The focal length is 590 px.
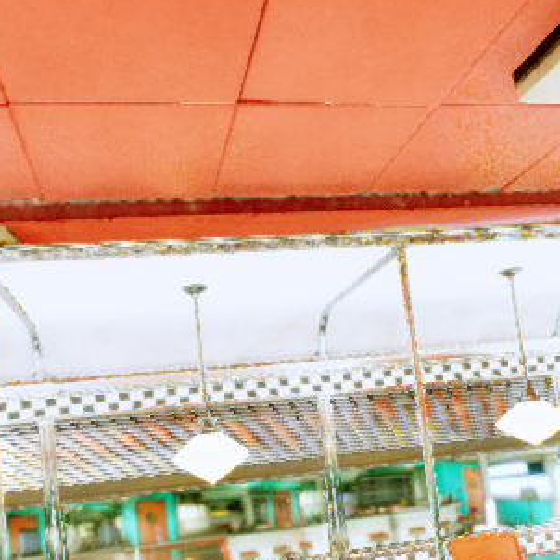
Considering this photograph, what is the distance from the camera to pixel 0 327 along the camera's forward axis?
369 cm

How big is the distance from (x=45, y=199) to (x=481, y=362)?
11.9 ft

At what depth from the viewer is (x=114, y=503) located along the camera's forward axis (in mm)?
3875

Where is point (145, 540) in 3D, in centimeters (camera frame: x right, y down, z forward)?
(-94, 183, 385)

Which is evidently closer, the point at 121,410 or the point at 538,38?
the point at 538,38

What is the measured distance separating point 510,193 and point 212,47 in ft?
5.77

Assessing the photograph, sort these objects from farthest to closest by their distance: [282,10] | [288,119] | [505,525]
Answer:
[505,525] → [288,119] → [282,10]

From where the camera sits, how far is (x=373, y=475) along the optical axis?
4358 millimetres

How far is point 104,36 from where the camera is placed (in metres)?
1.60

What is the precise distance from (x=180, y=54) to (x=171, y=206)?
0.89m

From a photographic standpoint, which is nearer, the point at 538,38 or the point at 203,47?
the point at 203,47

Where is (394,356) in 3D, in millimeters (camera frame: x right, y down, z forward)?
(854, 615, 4508)

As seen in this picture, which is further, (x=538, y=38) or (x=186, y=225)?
(x=186, y=225)

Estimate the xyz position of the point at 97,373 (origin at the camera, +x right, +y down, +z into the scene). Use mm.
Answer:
(-1263, 662, 3974)

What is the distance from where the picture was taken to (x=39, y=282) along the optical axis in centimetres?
298

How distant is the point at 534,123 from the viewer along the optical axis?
2340mm

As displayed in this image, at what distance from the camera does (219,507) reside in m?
4.03

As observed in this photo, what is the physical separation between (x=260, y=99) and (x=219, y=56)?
26cm

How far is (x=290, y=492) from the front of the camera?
4176 millimetres

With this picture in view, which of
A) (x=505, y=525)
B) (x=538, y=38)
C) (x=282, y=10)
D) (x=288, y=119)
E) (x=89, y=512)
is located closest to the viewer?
(x=282, y=10)

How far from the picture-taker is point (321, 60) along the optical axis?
1.82 meters

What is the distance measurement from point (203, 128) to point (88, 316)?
6.74 ft

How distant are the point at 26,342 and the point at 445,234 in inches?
107
